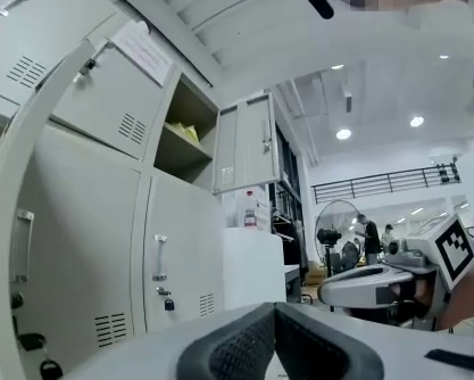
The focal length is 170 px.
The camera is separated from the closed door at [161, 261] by 387 millimetres.
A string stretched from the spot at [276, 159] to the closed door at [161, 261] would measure 452 millimetres.
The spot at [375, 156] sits 5025 millimetres from the camera.
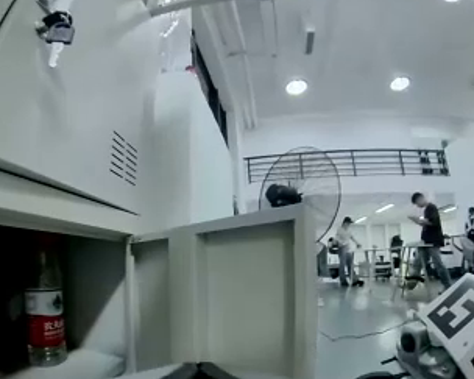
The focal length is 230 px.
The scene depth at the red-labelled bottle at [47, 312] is 254 millimetres.
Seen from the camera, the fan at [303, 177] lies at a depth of 1753 millimetres.
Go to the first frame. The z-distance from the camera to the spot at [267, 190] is 2284 millimetres.
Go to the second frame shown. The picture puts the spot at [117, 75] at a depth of 309 millimetres.
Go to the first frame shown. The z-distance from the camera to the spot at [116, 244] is 320 millimetres.
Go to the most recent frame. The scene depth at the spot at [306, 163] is 1771 millimetres.
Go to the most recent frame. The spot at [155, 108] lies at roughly 444 millimetres from the camera.
